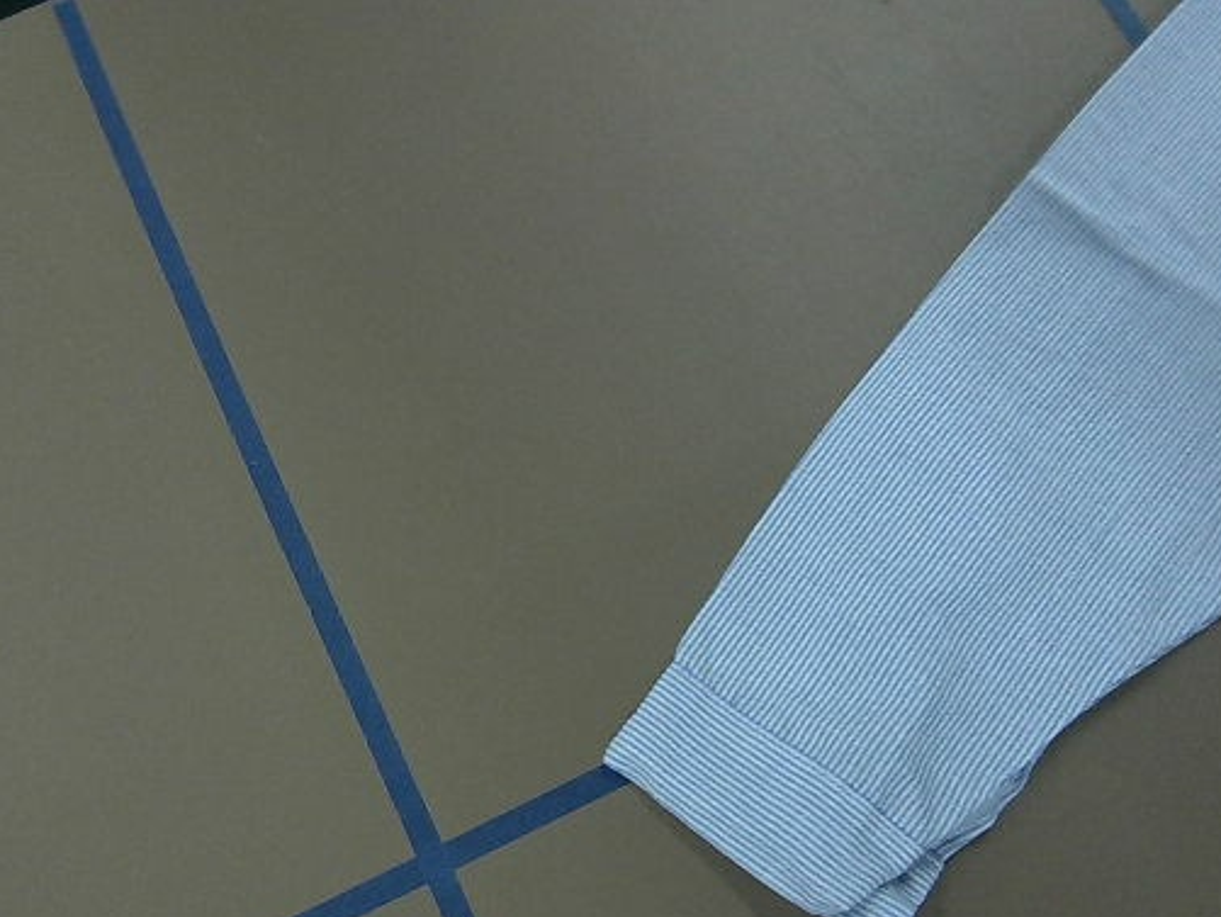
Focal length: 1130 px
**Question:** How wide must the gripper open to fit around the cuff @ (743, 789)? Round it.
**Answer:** I'd put it at 4 cm.

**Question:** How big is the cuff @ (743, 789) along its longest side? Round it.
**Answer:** Around 11 cm long.

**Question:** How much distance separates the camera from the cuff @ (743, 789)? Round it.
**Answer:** Its depth is about 39 cm.

